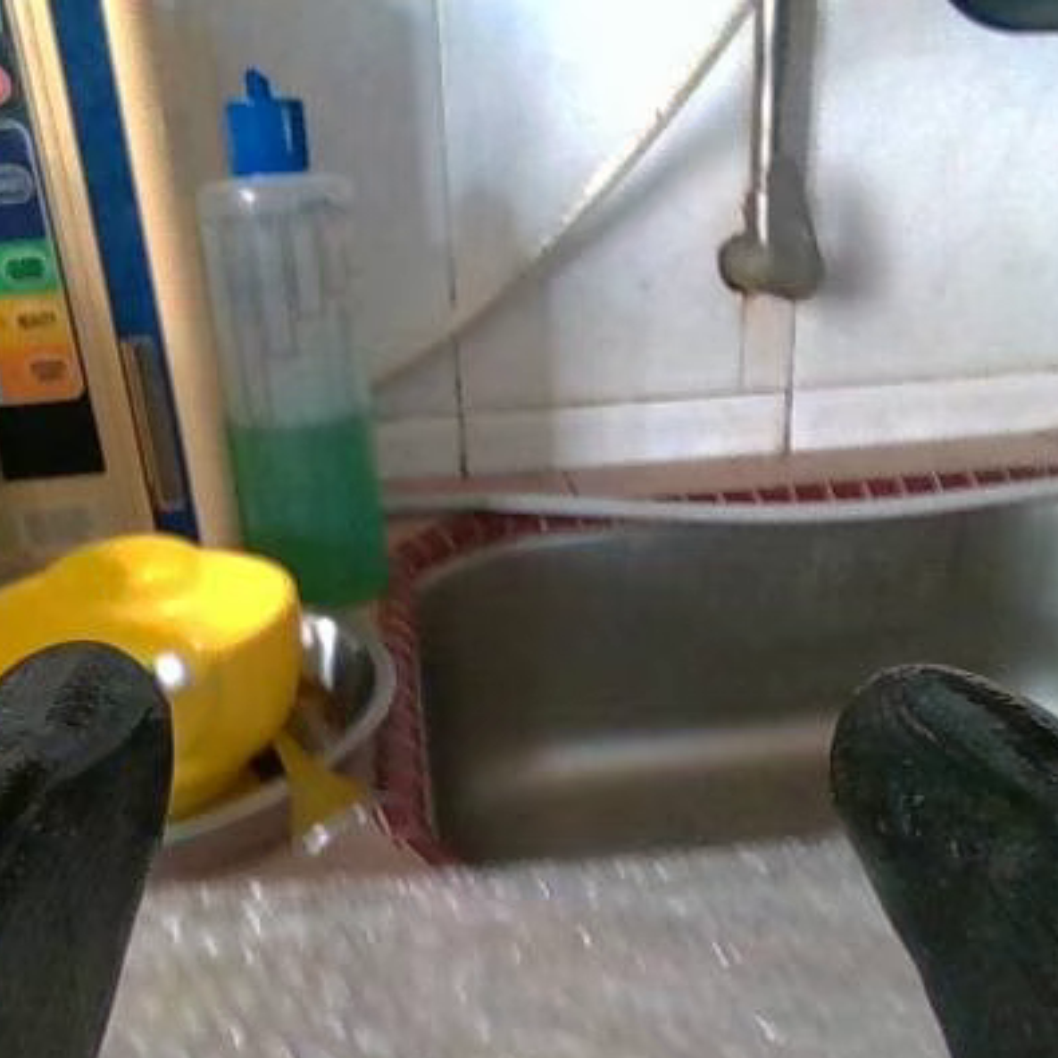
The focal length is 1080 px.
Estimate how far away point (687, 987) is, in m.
0.221
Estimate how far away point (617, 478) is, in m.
0.621
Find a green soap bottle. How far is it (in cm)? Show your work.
Location: (274, 226)
Endpoints: (220, 346), (348, 333)
Size in pixels = sqrt((348 - 220)**2 + (346 - 333)**2) = 129 px
Actual size ~ 5.1 cm
Distance from the camera = focal length * actual size / size in pixels = 1080 * 5.1 / 129 = 42.7 cm
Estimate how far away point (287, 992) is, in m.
0.234
